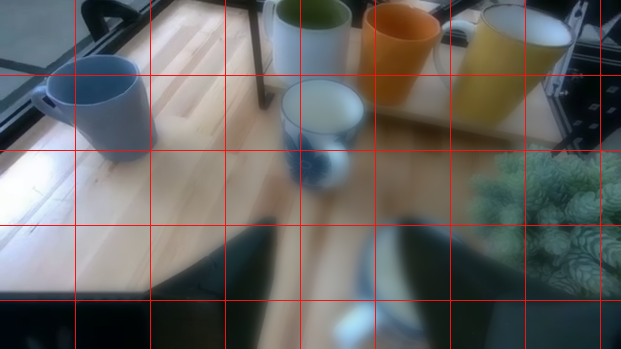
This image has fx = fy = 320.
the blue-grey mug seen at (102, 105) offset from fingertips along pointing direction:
0.22 m
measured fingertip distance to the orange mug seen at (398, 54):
0.30 m
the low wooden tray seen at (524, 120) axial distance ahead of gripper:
0.33 m
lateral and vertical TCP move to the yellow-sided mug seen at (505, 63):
0.20 m to the right and 0.06 m up
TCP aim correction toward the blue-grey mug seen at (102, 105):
0.22 m to the left and 0.02 m up
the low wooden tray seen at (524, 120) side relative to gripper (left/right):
right
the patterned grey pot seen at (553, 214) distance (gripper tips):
0.22 m
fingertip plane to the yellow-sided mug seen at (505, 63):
0.26 m
